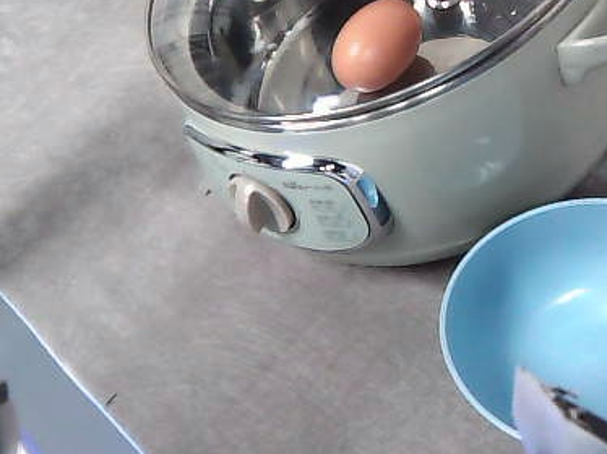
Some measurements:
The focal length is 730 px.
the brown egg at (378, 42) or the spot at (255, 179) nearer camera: the spot at (255, 179)
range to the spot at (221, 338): 440 millimetres
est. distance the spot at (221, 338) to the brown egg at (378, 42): 194 millimetres
